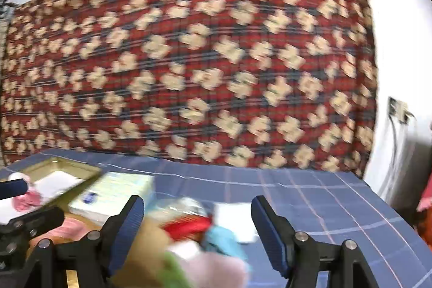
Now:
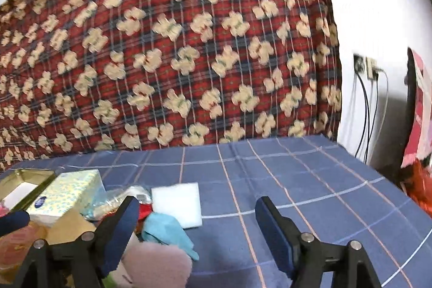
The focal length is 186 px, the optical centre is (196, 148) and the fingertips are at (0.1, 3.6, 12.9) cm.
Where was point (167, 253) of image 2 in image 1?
[228, 263]
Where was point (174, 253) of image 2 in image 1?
[235, 263]
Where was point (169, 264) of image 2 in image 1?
[230, 273]
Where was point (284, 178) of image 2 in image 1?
[318, 208]
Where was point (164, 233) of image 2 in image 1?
[226, 246]
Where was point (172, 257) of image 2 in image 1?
[233, 268]
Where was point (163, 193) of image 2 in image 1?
[225, 209]
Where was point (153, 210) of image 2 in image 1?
[214, 223]
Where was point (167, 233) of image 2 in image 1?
[229, 246]
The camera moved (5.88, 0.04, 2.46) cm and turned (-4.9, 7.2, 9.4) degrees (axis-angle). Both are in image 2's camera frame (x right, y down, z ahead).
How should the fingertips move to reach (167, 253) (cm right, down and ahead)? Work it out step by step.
Match in image 1: (228, 263)
Lens distortion: too large to triangulate
Estimated depth ≈ 15.5 cm
Right of the camera ≈ -2.8 cm
Down from the camera ≈ 9.8 cm
Offset = (right, down, depth) - fingertips = (-2.8, 9.8, 15.5) - (0.1, 3.6, 12.9) = (-2.9, 6.2, 2.6) cm
If I closed now, would that point be between the fingertips? no
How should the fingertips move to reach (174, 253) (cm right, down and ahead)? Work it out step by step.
Match in image 1: (235, 263)
Lens distortion: too large to triangulate
Estimated depth ≈ 15.4 cm
Right of the camera ≈ -2.0 cm
Down from the camera ≈ 9.7 cm
Offset = (right, down, depth) - fingertips = (-2.0, 9.7, 15.4) - (0.1, 3.6, 12.9) = (-2.1, 6.1, 2.5) cm
If I closed now, would that point be between the fingertips? no
